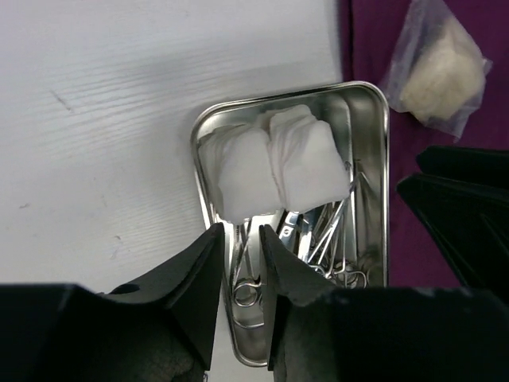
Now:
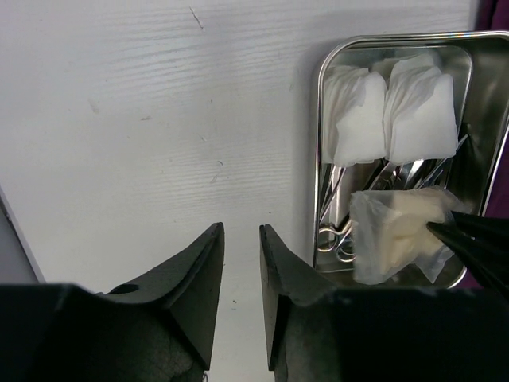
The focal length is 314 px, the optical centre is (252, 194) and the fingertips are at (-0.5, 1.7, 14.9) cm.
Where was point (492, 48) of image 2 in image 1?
[358, 96]
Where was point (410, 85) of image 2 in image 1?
[287, 134]
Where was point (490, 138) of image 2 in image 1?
[378, 170]
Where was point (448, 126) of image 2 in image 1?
[335, 167]
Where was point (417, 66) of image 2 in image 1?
[293, 116]
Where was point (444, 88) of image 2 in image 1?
[321, 132]
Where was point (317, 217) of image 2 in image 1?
[231, 276]
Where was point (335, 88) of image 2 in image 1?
[215, 148]
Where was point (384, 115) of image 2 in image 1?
[272, 166]
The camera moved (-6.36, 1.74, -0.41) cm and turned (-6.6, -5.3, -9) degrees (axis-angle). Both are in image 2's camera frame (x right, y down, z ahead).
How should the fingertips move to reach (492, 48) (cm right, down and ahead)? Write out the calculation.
Same point in image 1: (358, 96)
Lens distortion: small
Corrected for the turn = (358, 96) rotated by (6.6, 5.3, 9) degrees = (415, 72)
Parallax in x = 415 - 492 = -77 px
Pixels from centre = 415 - 252 = 163 px
Depth = (focal length * move right - pixels from centre * move ahead) / parallax = (314 * (-6.36) - 163 * (-0.41)) / (-77) = (-1997.04 - (-66.83)) / (-77) = -1930.21 / (-77) = 25.1 cm
Right of the camera ≈ 19.5 cm
Down from the camera ≈ -11.8 cm
Offset = (right, down, depth) - fingertips = (19.5, -11.8, 25.1) - (-0.5, 1.7, 14.9) = (20.0, -13.5, 10.2) cm
Would the fingertips close on that exact spot? no
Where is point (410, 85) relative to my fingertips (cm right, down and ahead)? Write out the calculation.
Same point in image 1: (287, 134)
Lens distortion: small
Corrected for the turn = (287, 134) rotated by (6.6, 5.3, 9) degrees = (331, 103)
Parallax in x = 331 - 410 = -79 px
Pixels from centre = 331 - 252 = 79 px
Depth = (focal length * move right - pixels from centre * move ahead) / parallax = (314 * (-6.36) - 79 * (-0.41)) / (-79) = (-1997.04 - (-32.39)) / (-79) = -1964.65 / (-79) = 24.9 cm
Right of the camera ≈ 12.7 cm
Down from the camera ≈ -8.8 cm
Offset = (right, down, depth) - fingertips = (12.7, -8.8, 24.9) - (-0.5, 1.7, 14.9) = (13.2, -10.5, 10.0) cm
Would the fingertips close on that exact spot? no
